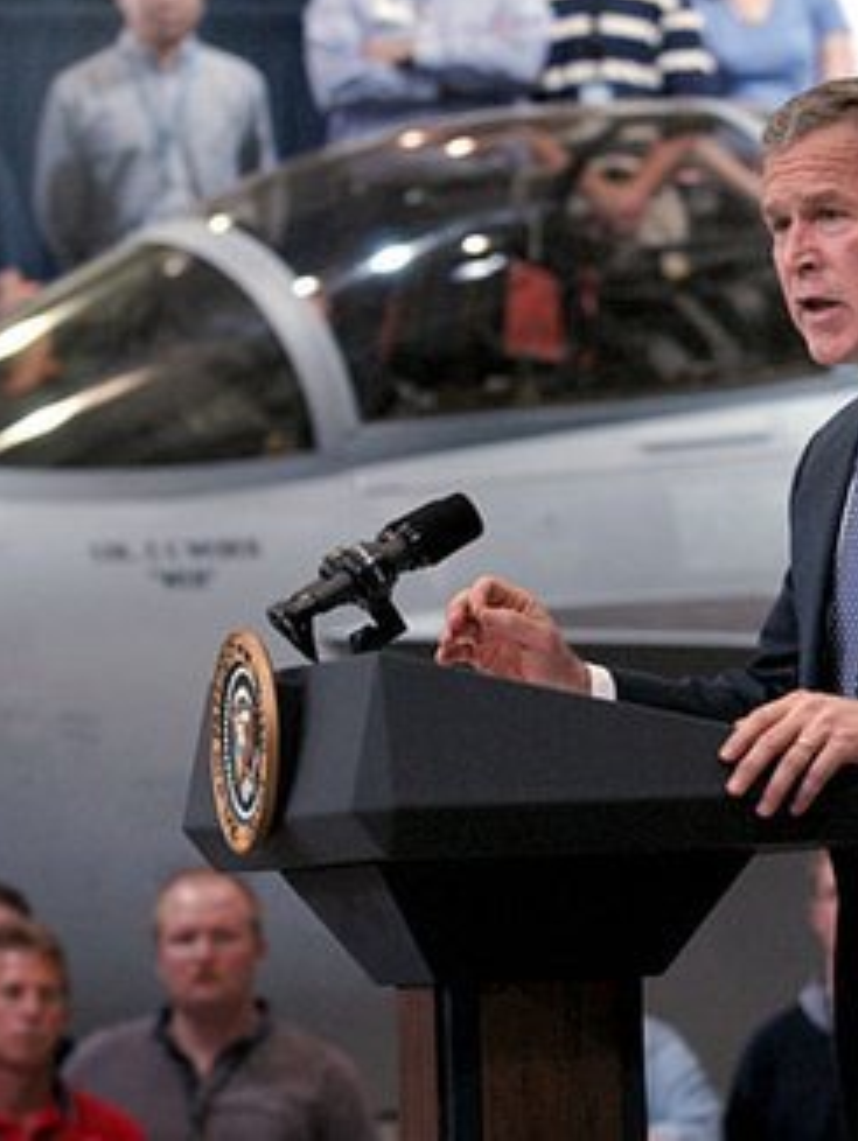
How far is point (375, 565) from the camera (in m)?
4.78
